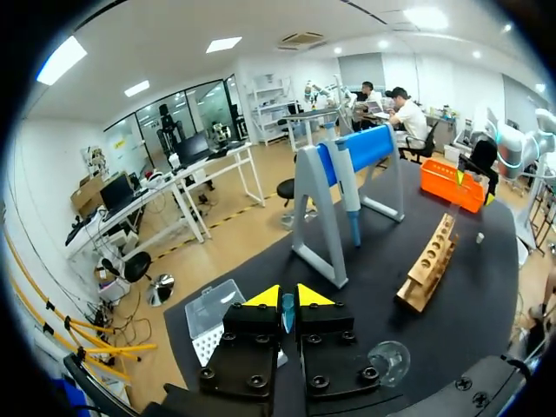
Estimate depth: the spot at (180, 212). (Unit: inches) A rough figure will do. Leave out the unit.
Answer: 97
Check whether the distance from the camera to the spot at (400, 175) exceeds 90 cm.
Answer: no
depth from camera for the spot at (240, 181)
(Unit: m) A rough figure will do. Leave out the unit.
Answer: 2.83
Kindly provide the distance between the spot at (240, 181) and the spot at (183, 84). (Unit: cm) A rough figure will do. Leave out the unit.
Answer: 402
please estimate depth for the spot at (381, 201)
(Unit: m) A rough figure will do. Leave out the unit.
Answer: 0.57
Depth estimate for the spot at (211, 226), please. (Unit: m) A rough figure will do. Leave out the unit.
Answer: 2.00
